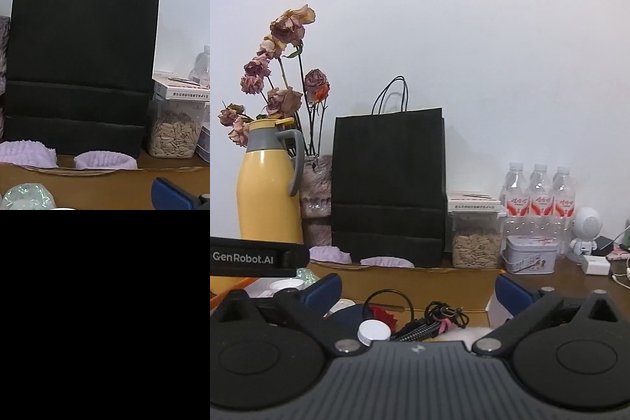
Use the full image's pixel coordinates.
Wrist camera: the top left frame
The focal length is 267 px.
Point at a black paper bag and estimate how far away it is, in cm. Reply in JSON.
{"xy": [81, 65], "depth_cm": 44.0}
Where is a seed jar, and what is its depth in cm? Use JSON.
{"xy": [176, 130], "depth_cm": 45.9}
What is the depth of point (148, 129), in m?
0.489
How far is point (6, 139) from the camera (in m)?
0.483
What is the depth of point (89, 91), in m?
0.451
